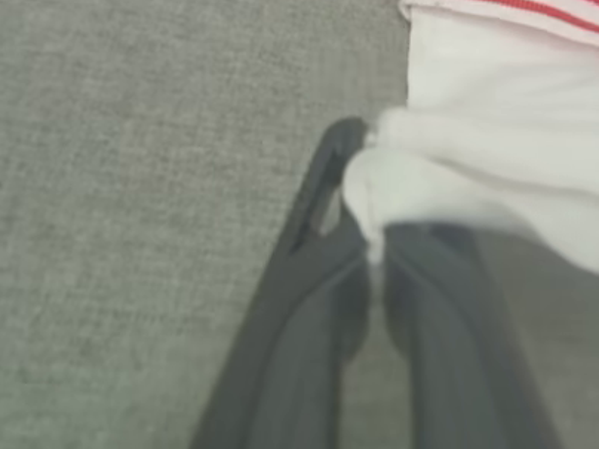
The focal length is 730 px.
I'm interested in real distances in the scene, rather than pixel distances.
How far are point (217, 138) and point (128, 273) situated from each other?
3.4cm

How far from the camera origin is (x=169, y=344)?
0.461 feet

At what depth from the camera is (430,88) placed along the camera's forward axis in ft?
0.555

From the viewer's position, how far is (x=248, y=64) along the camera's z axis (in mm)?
170

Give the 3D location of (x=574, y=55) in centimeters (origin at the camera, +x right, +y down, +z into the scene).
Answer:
(6.8, -4.1, 17.0)

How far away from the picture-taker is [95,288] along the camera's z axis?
5.65 inches

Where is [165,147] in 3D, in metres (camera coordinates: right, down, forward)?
(-0.028, -0.017, 0.158)

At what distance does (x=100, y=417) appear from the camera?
135 mm

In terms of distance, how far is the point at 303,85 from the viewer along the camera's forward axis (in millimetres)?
169

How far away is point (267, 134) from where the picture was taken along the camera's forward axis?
162 mm

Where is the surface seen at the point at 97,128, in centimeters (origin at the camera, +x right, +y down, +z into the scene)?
(-4.2, -2.1, 15.8)

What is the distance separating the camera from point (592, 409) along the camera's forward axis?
0.465 ft

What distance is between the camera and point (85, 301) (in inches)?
5.61
